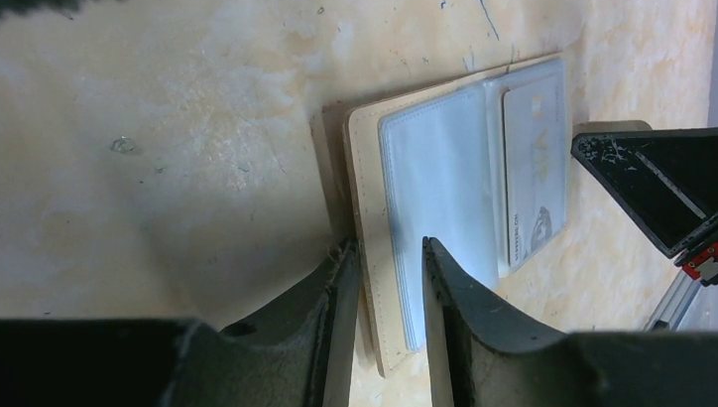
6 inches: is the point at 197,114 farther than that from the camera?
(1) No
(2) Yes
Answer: (1)
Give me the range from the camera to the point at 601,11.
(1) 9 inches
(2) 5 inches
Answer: (1)
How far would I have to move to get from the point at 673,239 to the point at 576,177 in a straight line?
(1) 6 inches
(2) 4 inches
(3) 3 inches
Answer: (3)
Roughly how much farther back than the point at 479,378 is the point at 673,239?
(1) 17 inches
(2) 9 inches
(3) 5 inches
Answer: (3)
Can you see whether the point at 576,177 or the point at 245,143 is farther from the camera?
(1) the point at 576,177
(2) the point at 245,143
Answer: (1)
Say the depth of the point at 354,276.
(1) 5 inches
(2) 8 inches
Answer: (1)
